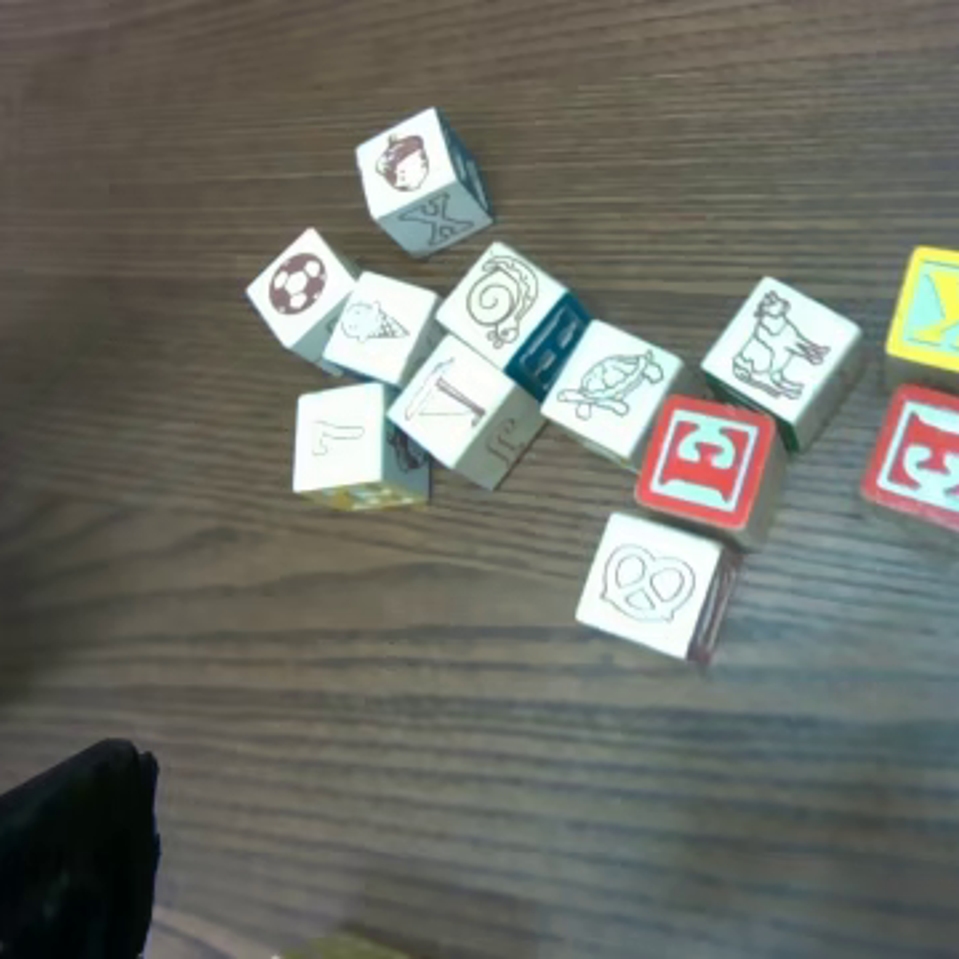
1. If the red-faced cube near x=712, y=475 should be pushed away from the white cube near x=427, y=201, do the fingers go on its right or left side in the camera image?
left
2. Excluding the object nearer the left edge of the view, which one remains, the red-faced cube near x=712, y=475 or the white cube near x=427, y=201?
the red-faced cube
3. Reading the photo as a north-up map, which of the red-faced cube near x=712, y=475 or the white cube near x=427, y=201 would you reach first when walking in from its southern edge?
the red-faced cube
